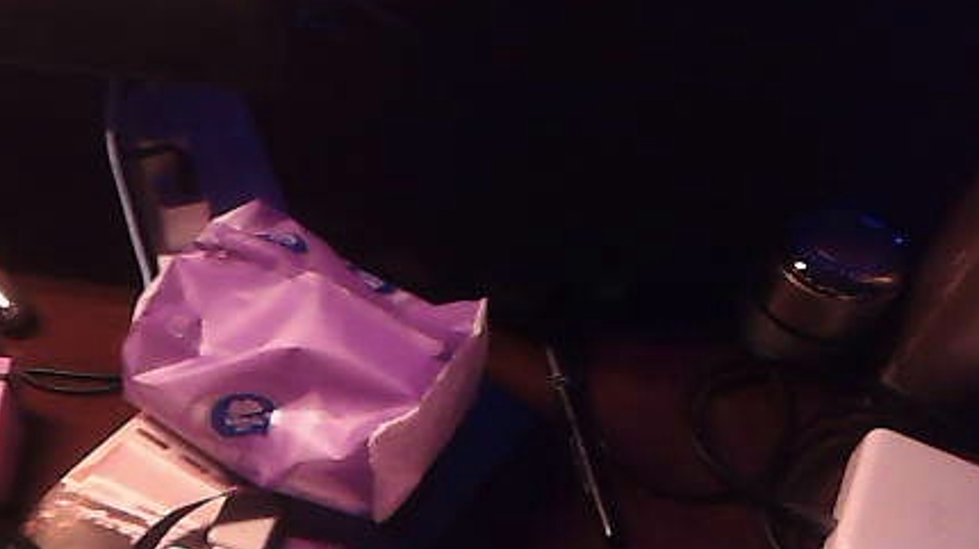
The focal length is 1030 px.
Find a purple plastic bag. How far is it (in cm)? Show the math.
Location: (317, 379)
Opposite edges: (147, 294), (453, 429)
Apparent size = sqrt((453 - 147)^2 + (429 - 294)^2) = 334 px
Physical size ≈ 14.2 cm
Distance from the camera = focal length * physical size / apparent size = 1030 * 14.2 / 334 = 43.8 cm
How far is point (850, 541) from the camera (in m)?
0.452
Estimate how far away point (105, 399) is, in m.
0.512
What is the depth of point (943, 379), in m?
0.501
